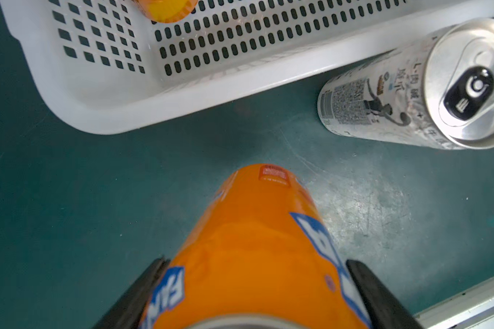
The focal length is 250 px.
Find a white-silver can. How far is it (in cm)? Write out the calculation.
Pixel: (445, 93)
Edge pixels: (408, 44), (453, 148)
Span in pixels = √((453 - 408)² + (148 - 44)²) = 113 px
Real span ≈ 5.1 cm
Distance from the camera = focal length · real span / span in pixels = 250 · 5.1 / 113 = 11.3 cm
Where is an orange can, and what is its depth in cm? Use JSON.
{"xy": [255, 295], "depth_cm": 5.1}
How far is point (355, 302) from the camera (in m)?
0.061
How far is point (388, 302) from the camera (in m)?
0.071
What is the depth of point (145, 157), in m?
0.240
